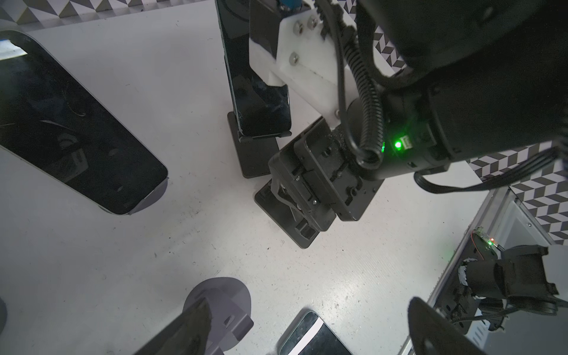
Q1. Out of the point at <266, 240> and the point at <299, 161>, which one is the farther away?
A1. It would be the point at <266, 240>.

Q2. Out of the point at <490, 209> and the point at <203, 134>, which one is the farther away?
A2. It would be the point at <490, 209>.

Q3. Out of the point at <333, 237> and the point at <173, 185>, which one is the farther away?
A3. It would be the point at <333, 237>.

Q4. what is distance between the point at <173, 185> and the point at <333, 237>
A rough figure will do.
A4. Straight line: 26 centimetres.

Q5. I want to know how far the point at <226, 180> is from the camera. A rough figure will do.
A5. Estimated at 31 centimetres.

Q6. How much distance lies between the point at <266, 240> and the point at <226, 180>, point to point? A rough figure will do.
A6. My estimate is 11 centimetres.

Q7. Find the distance between the point at <203, 134> and the point at <299, 161>. A rough figure will do.
A7. Looks like 26 centimetres.

